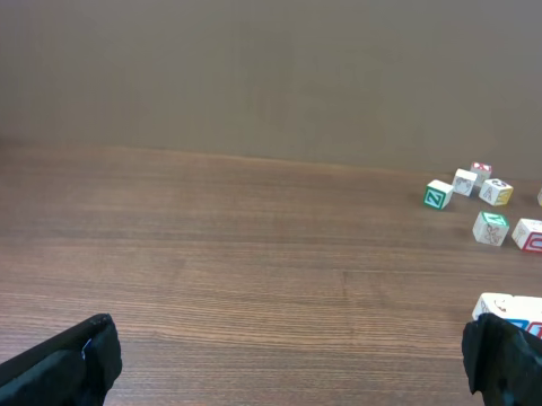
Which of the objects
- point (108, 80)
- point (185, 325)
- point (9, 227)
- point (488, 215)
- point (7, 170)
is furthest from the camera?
point (108, 80)

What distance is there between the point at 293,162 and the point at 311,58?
6.52 inches

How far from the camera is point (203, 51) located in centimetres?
53.8

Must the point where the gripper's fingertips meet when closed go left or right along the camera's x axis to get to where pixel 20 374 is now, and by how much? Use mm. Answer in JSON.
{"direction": "left", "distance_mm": 50}

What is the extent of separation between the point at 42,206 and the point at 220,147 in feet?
0.872

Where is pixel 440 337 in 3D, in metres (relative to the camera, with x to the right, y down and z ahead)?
(0.148, 0.118, 0.307)

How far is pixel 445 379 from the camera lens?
271mm

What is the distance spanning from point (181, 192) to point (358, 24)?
341mm

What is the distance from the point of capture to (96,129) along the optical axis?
60.4 cm

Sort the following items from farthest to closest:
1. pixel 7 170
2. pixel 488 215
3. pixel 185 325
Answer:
pixel 7 170, pixel 488 215, pixel 185 325

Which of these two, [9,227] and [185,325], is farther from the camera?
[9,227]

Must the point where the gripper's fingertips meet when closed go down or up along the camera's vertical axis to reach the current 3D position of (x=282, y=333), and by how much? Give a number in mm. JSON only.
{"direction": "down", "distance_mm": 74}

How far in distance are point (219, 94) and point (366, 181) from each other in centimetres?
26.3

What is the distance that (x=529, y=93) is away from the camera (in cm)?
55.0

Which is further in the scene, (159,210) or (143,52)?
(143,52)

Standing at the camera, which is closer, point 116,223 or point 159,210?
point 116,223

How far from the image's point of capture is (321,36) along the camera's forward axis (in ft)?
1.710

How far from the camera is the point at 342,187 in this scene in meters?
0.543

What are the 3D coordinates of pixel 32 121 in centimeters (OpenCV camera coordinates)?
(-37.4, -12.9, 60.2)

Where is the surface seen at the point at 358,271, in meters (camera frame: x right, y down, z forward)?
(0.092, 0.072, 0.378)

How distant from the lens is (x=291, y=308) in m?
0.329

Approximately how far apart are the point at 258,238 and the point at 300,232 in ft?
0.171

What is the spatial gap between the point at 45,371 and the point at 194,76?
21.12 inches

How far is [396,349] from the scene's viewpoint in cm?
29.5

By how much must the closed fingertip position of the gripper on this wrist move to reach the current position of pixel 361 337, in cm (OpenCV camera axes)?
(7.1, 8.0, 20.9)

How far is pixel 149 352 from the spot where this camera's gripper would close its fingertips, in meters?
0.226

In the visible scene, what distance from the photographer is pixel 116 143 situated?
615 mm
